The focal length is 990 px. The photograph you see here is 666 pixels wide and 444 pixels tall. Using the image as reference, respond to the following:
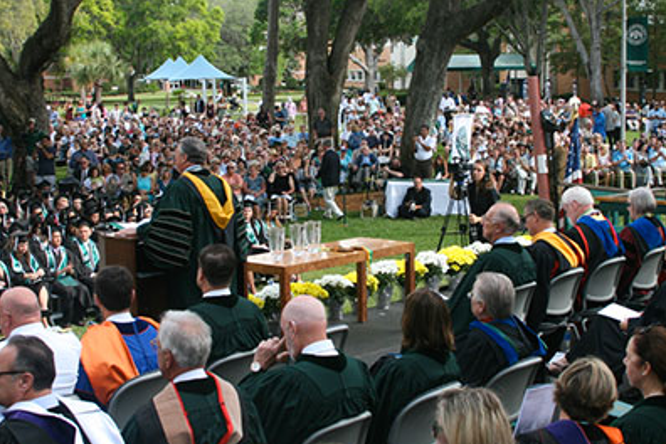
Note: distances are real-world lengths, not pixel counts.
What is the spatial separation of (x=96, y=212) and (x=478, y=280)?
27.4ft

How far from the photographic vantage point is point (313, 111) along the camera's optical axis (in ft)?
70.8

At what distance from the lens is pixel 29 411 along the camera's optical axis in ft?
12.2

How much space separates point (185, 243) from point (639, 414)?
13.4 ft

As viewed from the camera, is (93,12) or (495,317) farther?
(93,12)

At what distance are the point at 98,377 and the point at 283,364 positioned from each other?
3.43 ft

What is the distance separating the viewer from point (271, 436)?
4682 mm

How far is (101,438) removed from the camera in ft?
12.6

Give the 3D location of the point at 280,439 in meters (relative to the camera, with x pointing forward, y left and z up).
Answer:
(4.66, 0.25, -1.02)

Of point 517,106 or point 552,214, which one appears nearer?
point 552,214

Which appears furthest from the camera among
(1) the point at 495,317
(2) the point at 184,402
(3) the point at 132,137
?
(3) the point at 132,137

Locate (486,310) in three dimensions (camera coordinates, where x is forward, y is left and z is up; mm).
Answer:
(5560, -865, -496)

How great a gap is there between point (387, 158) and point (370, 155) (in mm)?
879

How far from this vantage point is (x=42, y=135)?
19829 mm

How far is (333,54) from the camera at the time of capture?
69.4 ft

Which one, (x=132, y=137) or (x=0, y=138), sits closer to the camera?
(x=0, y=138)

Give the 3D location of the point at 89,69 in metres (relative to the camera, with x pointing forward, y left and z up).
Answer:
(64.31, 15.84, 9.92)

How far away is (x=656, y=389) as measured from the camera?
439 centimetres

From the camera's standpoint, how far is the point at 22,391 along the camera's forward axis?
3.74 m

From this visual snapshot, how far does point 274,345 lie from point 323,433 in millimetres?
699

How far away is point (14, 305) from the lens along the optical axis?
5.04 metres

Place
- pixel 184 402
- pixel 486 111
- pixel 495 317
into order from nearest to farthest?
pixel 184 402, pixel 495 317, pixel 486 111

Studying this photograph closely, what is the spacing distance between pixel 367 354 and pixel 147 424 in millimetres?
5172
